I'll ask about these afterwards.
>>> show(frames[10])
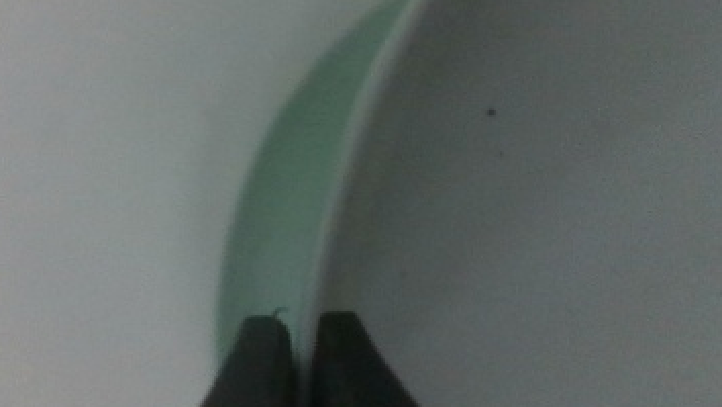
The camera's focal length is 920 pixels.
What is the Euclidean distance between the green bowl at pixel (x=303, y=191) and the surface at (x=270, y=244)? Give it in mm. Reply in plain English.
15 mm

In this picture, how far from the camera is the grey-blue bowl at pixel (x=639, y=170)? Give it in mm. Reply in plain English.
Around 161 mm.

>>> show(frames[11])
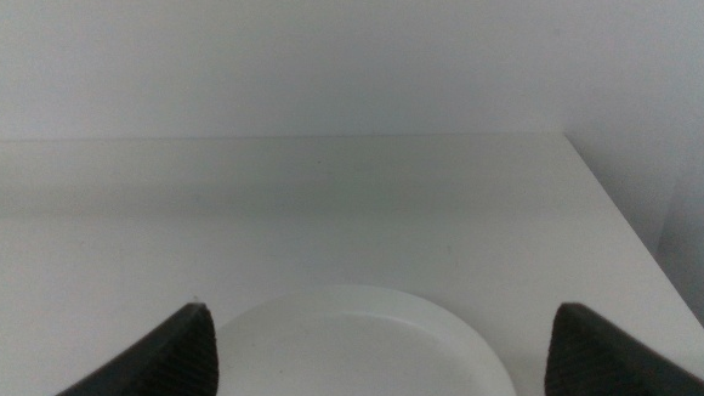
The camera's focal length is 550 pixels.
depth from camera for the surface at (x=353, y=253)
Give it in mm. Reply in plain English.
The camera is 433 mm from the surface at (x=353, y=253).

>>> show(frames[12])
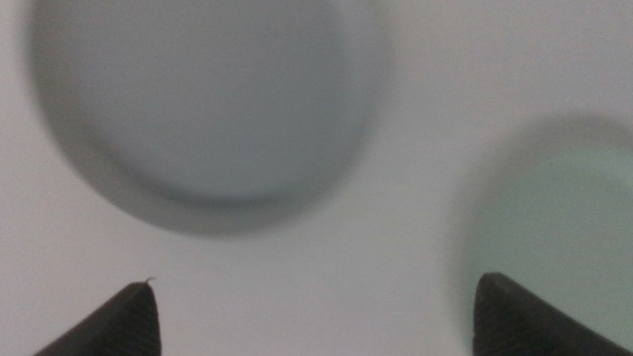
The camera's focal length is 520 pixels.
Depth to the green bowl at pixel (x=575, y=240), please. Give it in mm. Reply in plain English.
Close to 330 mm.

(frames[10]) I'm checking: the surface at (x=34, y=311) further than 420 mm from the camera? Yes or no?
No

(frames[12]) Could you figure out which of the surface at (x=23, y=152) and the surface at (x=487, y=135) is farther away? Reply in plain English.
That's the surface at (x=487, y=135).

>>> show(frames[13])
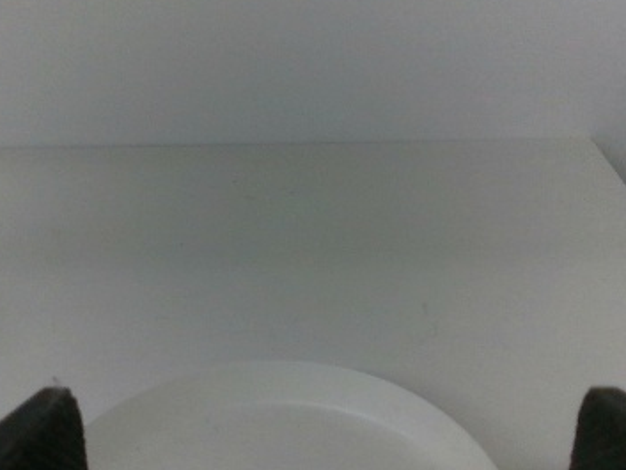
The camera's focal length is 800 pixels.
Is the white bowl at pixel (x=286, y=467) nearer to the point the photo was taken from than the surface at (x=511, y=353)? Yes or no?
Yes

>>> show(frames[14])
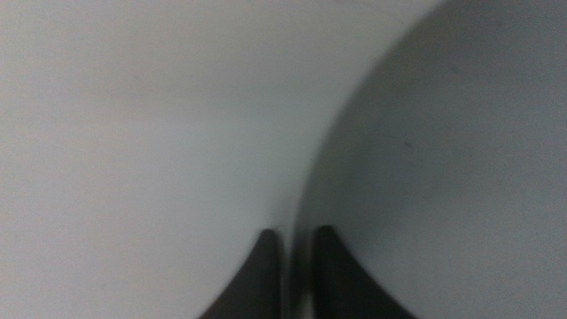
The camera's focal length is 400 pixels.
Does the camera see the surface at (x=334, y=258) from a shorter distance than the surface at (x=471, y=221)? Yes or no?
Yes

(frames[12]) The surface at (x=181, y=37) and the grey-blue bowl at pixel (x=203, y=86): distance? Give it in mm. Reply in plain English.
Close to 29 mm.

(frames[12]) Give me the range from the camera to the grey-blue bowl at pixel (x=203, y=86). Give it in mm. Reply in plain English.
Approximately 286 mm.

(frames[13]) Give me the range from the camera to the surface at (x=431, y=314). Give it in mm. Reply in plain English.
Roughly 432 mm from the viewpoint.

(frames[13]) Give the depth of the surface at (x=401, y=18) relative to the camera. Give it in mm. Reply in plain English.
It's about 593 mm away.

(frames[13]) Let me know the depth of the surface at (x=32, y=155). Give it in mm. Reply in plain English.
Somewhere near 630 mm.

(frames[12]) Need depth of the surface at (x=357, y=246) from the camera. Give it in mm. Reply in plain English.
About 302 mm.

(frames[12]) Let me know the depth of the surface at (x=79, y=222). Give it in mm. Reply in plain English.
It's about 271 mm away.

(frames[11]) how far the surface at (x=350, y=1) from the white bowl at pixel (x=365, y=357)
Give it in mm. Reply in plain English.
383 mm or so.

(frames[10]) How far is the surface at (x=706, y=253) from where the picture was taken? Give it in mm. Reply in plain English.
Somewhere near 167 mm.

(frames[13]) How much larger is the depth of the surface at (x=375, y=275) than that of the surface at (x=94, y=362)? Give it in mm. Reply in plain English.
The surface at (x=375, y=275) is farther by 73 mm.

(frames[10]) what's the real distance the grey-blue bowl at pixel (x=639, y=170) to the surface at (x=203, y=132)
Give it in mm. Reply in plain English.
Straight line: 100 mm.

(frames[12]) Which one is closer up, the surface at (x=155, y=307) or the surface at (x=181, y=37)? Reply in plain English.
That would be the surface at (x=155, y=307).

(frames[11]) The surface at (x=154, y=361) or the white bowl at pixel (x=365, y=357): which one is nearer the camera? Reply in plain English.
The surface at (x=154, y=361), I think.

